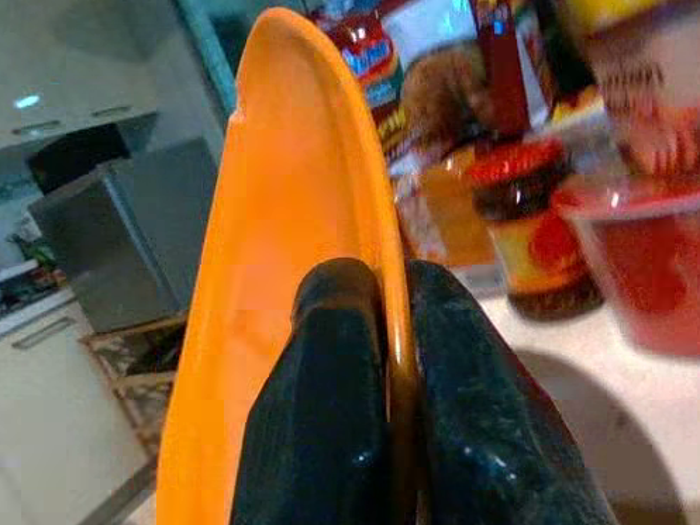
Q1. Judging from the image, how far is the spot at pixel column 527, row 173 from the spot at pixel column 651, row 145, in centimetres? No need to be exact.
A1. 8 centimetres

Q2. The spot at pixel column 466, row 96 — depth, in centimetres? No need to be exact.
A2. 38 centimetres

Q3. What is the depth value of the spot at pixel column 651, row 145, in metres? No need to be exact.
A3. 0.26 metres

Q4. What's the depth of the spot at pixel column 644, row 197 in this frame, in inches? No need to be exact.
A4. 10 inches

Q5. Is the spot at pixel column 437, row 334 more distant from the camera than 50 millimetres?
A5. yes

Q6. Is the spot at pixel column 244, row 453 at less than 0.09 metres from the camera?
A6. yes

